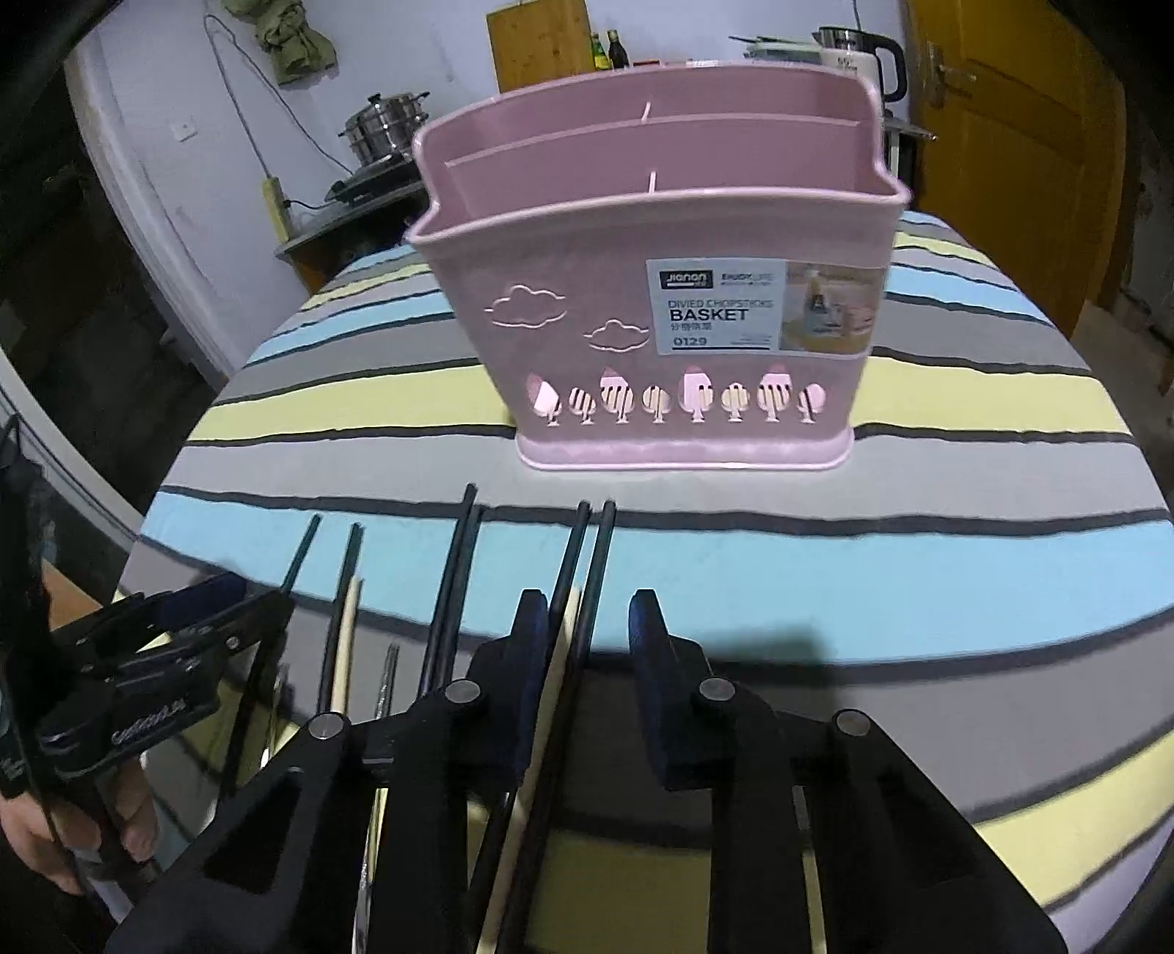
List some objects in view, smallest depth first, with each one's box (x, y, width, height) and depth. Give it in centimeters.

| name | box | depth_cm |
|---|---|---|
| black chopstick | [465, 501, 126, 443] | 9.8 |
| light wooden chopstick | [477, 589, 103, 365] | 10.2 |
| pink plastic chopstick basket | [409, 64, 499, 405] | 10.7 |
| black chopstick | [417, 483, 60, 216] | 13.8 |
| light wooden chopstick | [330, 575, 32, 140] | 14.2 |
| black chopstick | [217, 514, 104, 293] | 16.0 |
| black chopstick | [316, 522, 47, 191] | 17.5 |

